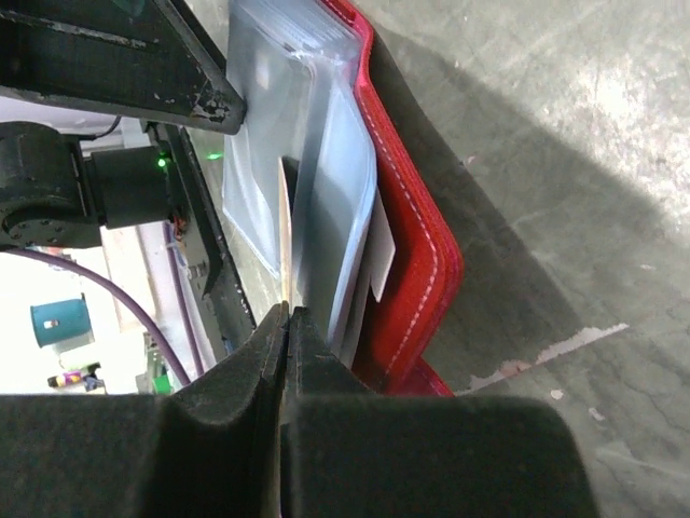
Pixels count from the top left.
Estimate the camera's range to the point at (562, 365). Give it in centimeters.
10.8 centimeters.
Now determine: the point at (25, 301) or the point at (460, 247), which is farther from the camera?
The point at (25, 301).
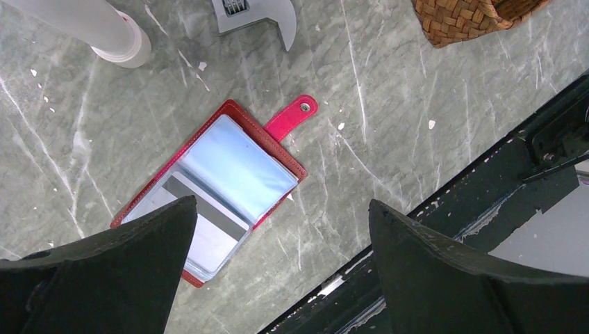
Estimate the camera's range to the point at (52, 245). Give it in centimeters.
26.2 centimeters.
Now determine: the point at (451, 282) or the point at (142, 266), which is farther from the camera?
The point at (142, 266).
